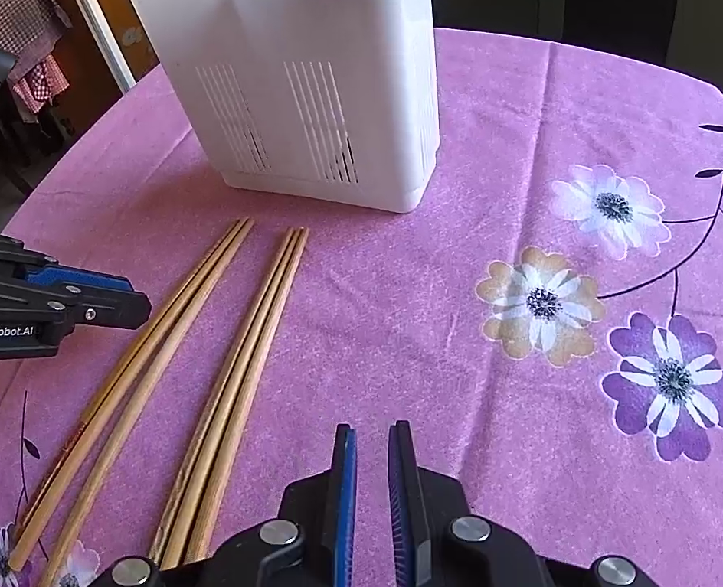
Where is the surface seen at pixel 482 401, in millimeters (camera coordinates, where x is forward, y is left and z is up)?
(190, -51, -45)

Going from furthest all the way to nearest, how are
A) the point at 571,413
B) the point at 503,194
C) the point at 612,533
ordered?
the point at 503,194, the point at 571,413, the point at 612,533

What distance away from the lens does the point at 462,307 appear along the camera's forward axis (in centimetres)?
21.8

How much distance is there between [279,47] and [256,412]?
162 millimetres

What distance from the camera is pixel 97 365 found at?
23.3cm

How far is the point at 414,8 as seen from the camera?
0.171 m

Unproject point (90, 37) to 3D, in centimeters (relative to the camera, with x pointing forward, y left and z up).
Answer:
(99.1, 73.0, 70.9)

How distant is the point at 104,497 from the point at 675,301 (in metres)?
0.298

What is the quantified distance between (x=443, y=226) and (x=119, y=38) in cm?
131.4

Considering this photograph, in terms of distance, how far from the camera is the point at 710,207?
0.230m

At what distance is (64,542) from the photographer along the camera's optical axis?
0.174 metres

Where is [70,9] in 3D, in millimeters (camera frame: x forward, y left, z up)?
(915, 774, 778)

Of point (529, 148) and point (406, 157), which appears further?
point (529, 148)

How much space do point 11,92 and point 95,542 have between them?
1.374 metres

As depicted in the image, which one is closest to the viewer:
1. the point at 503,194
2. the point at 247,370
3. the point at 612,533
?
the point at 612,533

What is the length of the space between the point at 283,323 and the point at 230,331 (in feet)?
0.091

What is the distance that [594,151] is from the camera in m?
0.268

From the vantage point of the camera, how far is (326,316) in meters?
0.226

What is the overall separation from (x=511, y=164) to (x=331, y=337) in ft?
0.498

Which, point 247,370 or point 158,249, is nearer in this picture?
point 247,370

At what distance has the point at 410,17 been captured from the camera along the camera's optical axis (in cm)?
17.0

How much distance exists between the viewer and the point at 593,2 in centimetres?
100.2

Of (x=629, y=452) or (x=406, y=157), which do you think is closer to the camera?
(x=629, y=452)
